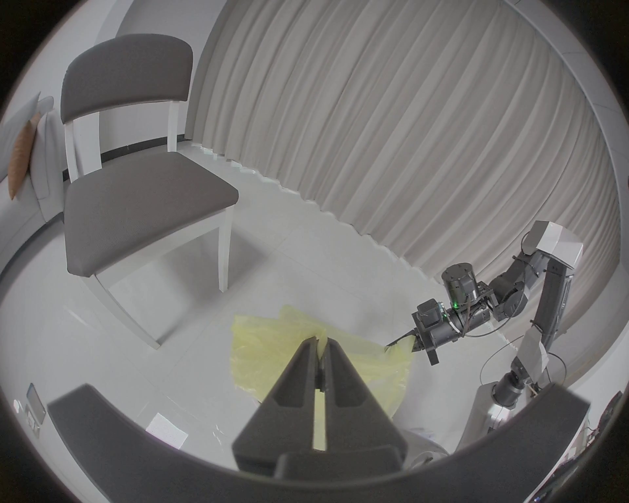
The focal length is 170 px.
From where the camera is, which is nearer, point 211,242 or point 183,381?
point 183,381

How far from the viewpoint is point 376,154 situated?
1061 millimetres

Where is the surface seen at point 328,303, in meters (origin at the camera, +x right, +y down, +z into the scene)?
(0.065, 0.258, 0.817)

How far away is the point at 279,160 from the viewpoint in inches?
53.27

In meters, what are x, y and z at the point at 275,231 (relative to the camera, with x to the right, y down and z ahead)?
(-0.245, -0.120, 1.027)

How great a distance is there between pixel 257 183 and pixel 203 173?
1094 millimetres

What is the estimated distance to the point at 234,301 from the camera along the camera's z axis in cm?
62.6

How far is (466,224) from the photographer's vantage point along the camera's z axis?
1051 mm

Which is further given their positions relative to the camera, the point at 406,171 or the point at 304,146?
the point at 304,146

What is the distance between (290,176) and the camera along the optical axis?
136.7cm

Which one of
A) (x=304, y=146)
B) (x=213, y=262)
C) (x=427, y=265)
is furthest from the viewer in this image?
(x=427, y=265)

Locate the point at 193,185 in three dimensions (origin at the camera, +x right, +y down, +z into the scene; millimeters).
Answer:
(-281, -149, 322)

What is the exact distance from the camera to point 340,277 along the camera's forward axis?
0.976 meters

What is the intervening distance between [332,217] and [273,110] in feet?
3.457

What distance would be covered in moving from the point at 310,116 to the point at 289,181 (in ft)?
1.836

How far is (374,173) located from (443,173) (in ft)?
1.652

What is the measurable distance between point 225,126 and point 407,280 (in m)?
2.124

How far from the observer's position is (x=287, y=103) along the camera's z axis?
1037 millimetres

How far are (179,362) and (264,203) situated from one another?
3.528 feet

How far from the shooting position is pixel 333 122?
105.9 centimetres

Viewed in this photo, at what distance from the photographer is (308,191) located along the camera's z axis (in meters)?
1.389

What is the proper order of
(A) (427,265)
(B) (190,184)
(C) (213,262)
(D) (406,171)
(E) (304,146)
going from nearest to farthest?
(B) (190,184) < (C) (213,262) < (D) (406,171) < (E) (304,146) < (A) (427,265)

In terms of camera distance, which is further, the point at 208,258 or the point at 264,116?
the point at 264,116
